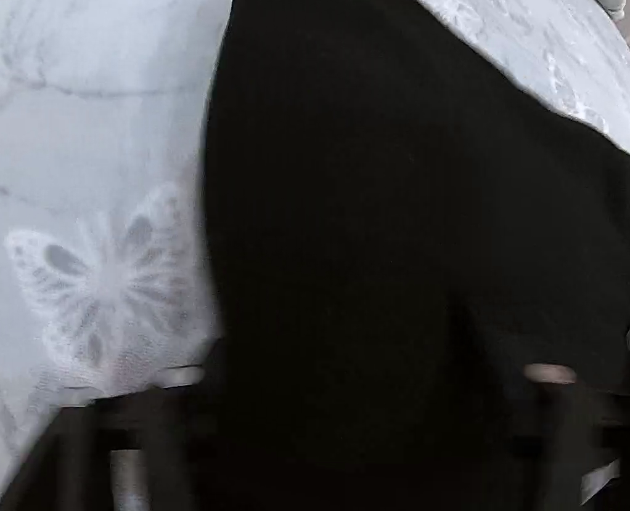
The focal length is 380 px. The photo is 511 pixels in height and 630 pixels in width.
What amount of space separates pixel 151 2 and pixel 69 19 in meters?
0.041

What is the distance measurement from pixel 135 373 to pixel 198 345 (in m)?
0.023

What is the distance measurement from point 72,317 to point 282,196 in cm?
8.0

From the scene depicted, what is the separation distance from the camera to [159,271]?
11.5 centimetres

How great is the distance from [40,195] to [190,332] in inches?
2.72

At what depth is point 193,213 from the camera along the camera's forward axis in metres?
0.125

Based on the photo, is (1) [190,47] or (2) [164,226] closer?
(2) [164,226]

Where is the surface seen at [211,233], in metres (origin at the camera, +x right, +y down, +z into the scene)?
(-0.034, -0.007, 0.122)

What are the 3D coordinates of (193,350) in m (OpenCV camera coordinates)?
(-0.038, 0.030, 0.113)

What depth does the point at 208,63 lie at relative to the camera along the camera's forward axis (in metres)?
0.142

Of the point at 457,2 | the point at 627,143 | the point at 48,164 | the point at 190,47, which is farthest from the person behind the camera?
the point at 627,143

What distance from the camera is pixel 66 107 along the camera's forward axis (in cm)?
11.3

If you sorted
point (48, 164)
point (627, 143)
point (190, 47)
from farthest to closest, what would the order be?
point (627, 143)
point (190, 47)
point (48, 164)

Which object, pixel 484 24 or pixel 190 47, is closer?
pixel 190 47

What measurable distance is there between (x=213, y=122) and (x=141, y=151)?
0.029 m

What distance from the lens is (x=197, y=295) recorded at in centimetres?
11.8

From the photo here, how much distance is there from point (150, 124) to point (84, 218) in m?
0.043

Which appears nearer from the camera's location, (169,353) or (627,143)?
(169,353)

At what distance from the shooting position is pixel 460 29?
0.763ft

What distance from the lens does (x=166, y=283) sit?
0.115m

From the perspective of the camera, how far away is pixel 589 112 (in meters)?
0.300

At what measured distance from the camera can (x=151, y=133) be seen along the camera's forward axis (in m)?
0.125

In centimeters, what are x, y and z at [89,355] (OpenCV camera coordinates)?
(-6.9, 3.2, 9.9)
